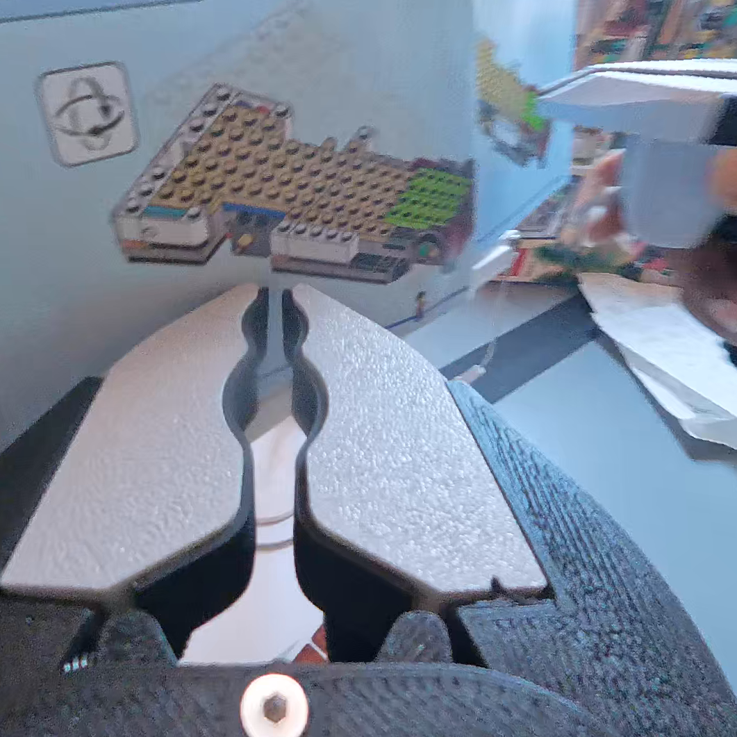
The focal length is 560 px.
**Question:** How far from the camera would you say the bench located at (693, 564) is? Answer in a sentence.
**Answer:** The distance between the lens and the bench located at (693, 564) is 35.6 centimetres.

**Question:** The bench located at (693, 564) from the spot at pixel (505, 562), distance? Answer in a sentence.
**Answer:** A string stretched from the bench located at (693, 564) to the spot at pixel (505, 562) would measure 33.5 centimetres.

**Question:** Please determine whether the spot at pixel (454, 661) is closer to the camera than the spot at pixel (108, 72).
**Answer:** Yep

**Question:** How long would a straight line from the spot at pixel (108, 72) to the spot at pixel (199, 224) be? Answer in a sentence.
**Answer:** The estimated distance from the spot at pixel (199, 224) to the spot at pixel (108, 72) is 3.6 centimetres.

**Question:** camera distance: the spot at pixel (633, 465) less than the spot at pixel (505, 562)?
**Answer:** Nope

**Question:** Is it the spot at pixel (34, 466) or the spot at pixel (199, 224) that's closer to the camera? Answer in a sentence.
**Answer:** In this photo, of the spot at pixel (34, 466) and the spot at pixel (199, 224), the one closer to the camera is the spot at pixel (34, 466).

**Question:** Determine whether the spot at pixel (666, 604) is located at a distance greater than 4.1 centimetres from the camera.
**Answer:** Yep

